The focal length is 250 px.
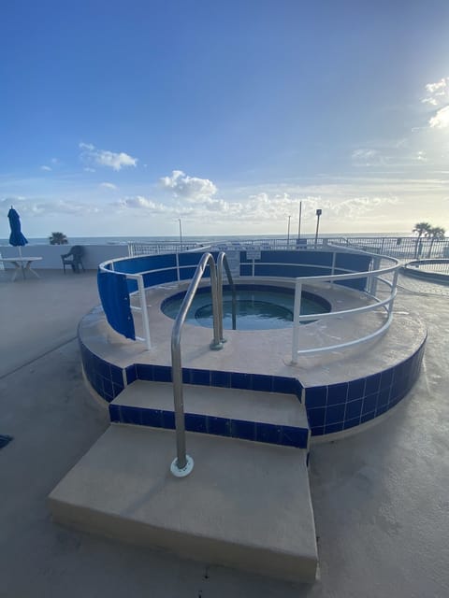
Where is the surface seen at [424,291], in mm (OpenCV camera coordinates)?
(5920, -236, 7535)

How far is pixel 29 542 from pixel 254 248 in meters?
6.97

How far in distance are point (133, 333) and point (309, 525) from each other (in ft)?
7.38

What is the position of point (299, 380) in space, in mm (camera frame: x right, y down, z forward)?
(671, 729, 2264)

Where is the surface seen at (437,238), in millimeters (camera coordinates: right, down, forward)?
(9909, -2809, 11836)

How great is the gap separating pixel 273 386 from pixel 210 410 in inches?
24.6

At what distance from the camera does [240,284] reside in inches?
273

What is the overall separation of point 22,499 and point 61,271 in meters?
11.3

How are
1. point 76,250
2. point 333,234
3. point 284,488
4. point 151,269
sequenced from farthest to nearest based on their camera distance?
point 333,234, point 76,250, point 151,269, point 284,488

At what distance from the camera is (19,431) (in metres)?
2.40

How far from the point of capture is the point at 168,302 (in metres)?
5.56

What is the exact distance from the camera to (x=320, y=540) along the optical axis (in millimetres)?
1493

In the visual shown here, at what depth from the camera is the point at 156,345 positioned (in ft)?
10.1

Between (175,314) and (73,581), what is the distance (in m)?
4.01

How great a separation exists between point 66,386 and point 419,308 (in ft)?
22.9

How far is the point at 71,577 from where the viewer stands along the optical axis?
51.9 inches

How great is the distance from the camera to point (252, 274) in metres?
7.60

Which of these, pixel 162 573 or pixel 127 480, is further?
pixel 127 480

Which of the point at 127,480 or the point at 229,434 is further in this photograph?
the point at 229,434

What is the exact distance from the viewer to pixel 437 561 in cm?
138

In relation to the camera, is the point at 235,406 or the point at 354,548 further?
the point at 235,406

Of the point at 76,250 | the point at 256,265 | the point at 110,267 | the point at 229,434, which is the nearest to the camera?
the point at 229,434

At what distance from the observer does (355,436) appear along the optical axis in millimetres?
2287
